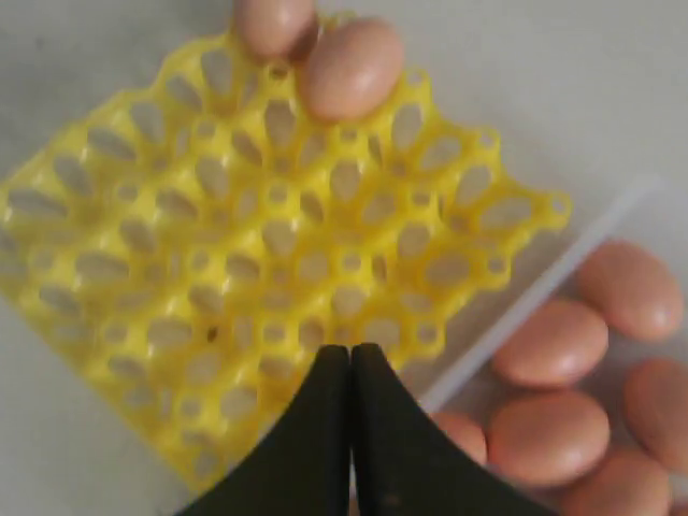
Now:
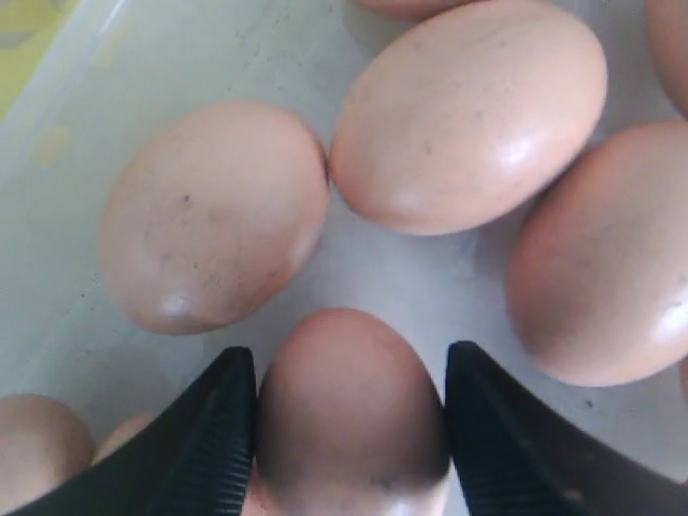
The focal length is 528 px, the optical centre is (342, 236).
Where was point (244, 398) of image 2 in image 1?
on the gripper
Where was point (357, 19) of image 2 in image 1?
[487, 373]
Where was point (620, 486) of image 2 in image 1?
on the gripper
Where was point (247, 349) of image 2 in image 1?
on the gripper
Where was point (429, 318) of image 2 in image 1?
out of view
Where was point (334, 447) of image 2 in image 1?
out of view
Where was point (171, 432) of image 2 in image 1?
on the gripper
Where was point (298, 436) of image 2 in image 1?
out of view
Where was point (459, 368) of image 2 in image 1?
on the gripper
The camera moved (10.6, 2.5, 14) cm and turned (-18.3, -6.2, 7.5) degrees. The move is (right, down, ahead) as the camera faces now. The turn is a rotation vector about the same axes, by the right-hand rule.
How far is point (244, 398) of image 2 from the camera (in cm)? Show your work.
Match in image 1: it moves with the camera, so can't triangulate
Depth ≈ 10.6 cm
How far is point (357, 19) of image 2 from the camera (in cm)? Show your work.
Match in image 1: (487, 373)
Lens distortion: small
Without the rotation = (487, 373) rotated by (18.3, 6.2, -7.5) degrees = (552, 179)
Parallax in x = 552 - 357 = 195 px
Pixels from centre = 552 - 342 = 210 px
Depth = (focal length · move right - pixels from centre · move ahead) / parallax = (528 · 10.6 - 210 · 14) / 195 = (5596.8 - 2940) / 195 = 2656.8 / 195 = 13.6 cm
